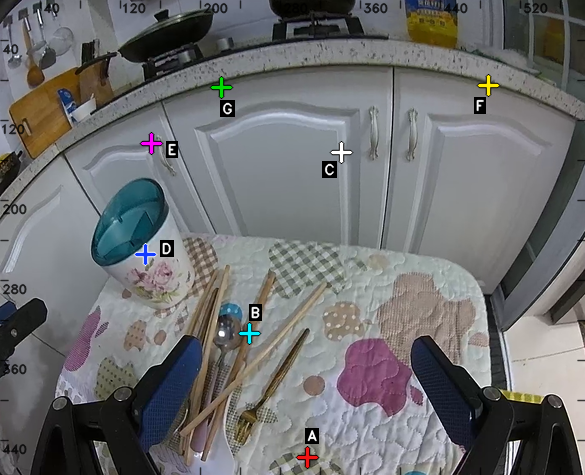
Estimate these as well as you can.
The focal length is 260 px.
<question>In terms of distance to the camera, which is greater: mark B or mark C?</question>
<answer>Mark C.</answer>
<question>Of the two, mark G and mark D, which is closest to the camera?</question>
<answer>Mark D.</answer>
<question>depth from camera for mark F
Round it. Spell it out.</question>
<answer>Twenty-nine centimetres.</answer>
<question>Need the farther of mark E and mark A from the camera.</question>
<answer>Mark E.</answer>
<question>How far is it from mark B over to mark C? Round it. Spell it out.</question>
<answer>Thirty-seven centimetres.</answer>
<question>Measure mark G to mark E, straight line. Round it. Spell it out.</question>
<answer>Twenty-two centimetres.</answer>
